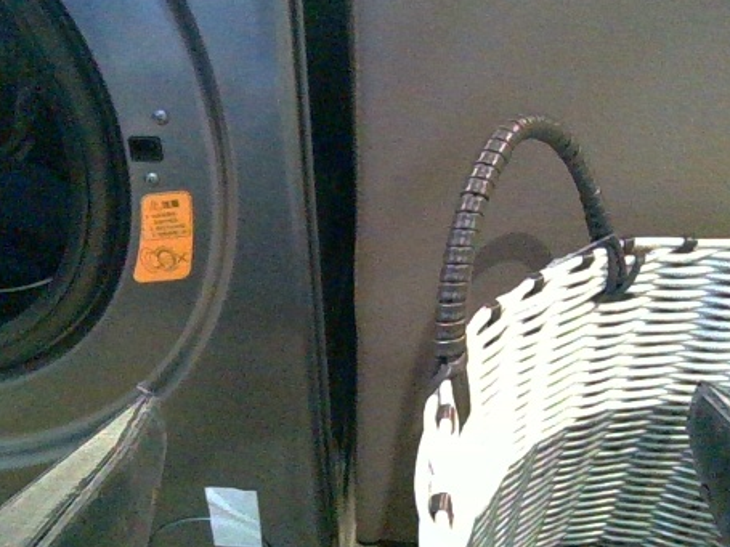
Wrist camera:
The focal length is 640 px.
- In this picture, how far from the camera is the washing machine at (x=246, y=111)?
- 334mm
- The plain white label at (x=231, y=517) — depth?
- 502mm
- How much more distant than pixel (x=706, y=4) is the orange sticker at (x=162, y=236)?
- 72mm
